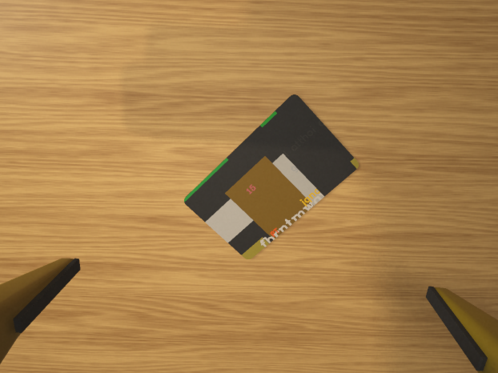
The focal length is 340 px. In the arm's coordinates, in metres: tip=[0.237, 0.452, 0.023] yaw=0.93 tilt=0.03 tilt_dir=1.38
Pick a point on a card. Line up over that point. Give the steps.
Card: at (271, 178)
Going straight down, the gripper lands at: (254, 185)
Error right in the image ≈ 0.009 m
Error up in the image ≈ 0.004 m
Image right, in the arm's axes = (cos(yaw), sin(yaw)) = (cos(0.93), sin(0.93)) = (0.598, 0.802)
Image up, in the arm's axes = (-sin(yaw), cos(yaw)) = (-0.802, 0.598)
Move = error right * image right + error up * image up = 0.009 * (0.598, 0.802) + 0.004 * (-0.802, 0.598) = (0.002, 0.010) m
New position = tip + move = (0.237, 0.452) + (0.002, 0.010) = (0.239, 0.462) m
Distance to move = sqrt(0.002^2 + 0.010^2) = 0.010 m
Lined up before the move (within 0.02 m)? 0.010 < 0.02, so yes
